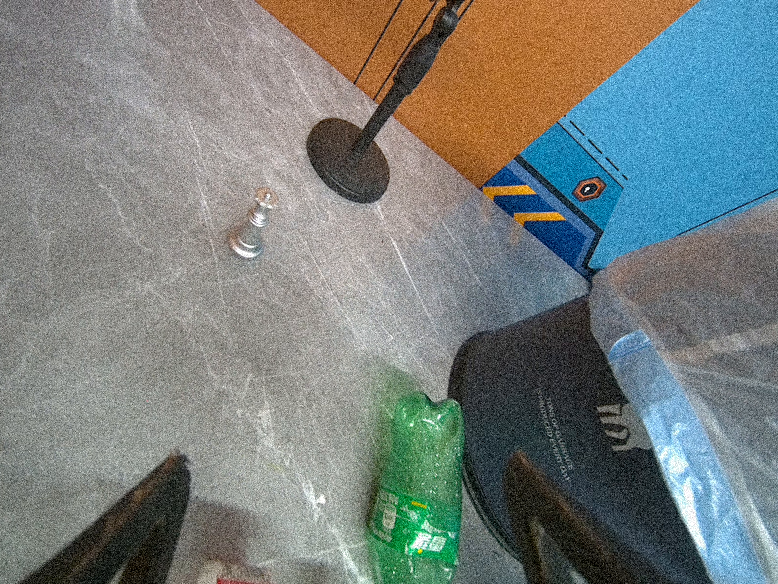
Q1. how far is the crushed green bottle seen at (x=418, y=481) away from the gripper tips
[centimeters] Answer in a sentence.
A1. Measured at the fingertips, my distance to the crushed green bottle seen at (x=418, y=481) is 16.5 cm.

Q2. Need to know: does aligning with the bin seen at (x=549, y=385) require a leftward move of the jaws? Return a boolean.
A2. false

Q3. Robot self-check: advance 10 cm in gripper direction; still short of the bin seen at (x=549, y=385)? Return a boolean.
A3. true

